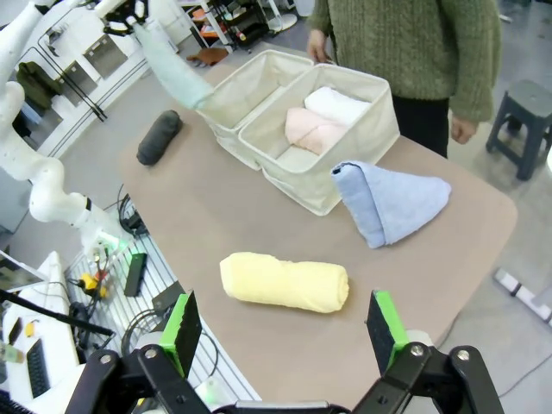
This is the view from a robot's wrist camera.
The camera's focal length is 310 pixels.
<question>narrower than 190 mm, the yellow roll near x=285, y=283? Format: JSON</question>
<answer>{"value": true}</answer>
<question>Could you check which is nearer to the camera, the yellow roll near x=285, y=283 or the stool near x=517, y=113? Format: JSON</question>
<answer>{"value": "yellow roll"}</answer>
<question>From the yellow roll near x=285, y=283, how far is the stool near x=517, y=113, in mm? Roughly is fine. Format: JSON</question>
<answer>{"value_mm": 1446}</answer>
